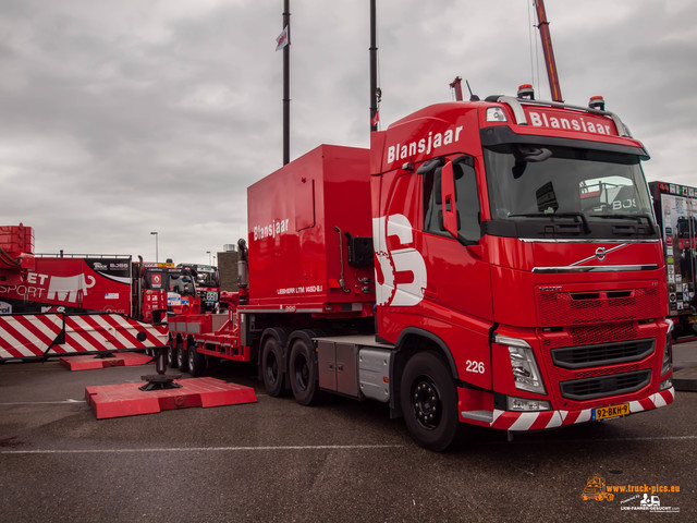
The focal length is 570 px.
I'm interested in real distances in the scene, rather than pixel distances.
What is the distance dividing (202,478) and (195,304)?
10.0 m

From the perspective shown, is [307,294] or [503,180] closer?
[503,180]

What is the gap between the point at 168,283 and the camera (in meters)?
25.0

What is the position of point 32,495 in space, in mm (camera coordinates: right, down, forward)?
(-2489, 1838, 4523)

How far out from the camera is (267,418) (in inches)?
292

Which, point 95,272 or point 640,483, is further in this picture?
point 95,272

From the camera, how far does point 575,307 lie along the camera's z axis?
4.77 meters

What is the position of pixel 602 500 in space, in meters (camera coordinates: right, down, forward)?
(1.81, 1.70, 4.09)

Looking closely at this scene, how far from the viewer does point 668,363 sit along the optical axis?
533 centimetres

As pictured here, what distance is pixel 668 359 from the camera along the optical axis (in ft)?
17.5

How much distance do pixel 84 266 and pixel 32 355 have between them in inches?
601

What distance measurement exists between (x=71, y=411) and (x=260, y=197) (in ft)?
14.8

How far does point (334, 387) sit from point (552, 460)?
2.99 m

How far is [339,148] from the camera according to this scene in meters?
8.23

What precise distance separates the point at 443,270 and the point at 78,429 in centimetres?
483

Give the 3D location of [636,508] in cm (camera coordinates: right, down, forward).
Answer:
(197, 169, 394)

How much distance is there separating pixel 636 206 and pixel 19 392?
35.0 ft

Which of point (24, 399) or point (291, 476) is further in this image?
point (24, 399)

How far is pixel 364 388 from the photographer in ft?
21.9

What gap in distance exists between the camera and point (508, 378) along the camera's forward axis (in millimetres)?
4684

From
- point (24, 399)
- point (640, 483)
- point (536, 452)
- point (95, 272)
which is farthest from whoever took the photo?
point (95, 272)

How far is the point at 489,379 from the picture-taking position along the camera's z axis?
4812 mm

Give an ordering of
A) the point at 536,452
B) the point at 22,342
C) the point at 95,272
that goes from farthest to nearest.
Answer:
the point at 95,272 → the point at 22,342 → the point at 536,452
